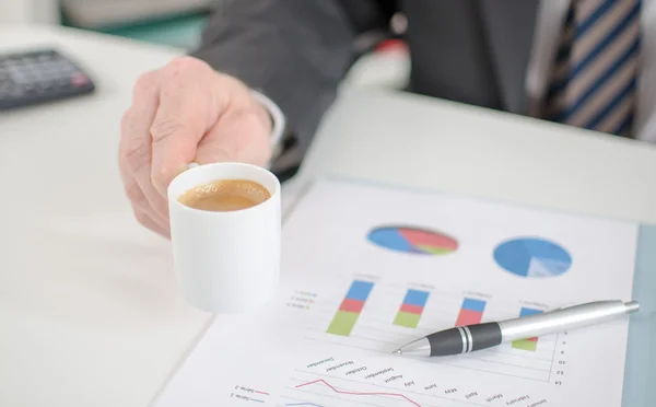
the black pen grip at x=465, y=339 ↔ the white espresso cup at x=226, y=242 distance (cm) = 13
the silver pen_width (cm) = 1
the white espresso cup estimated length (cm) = 8
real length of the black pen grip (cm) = 4
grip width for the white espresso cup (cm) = 6
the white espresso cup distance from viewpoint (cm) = 57
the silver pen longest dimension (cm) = 13
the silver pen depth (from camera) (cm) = 59
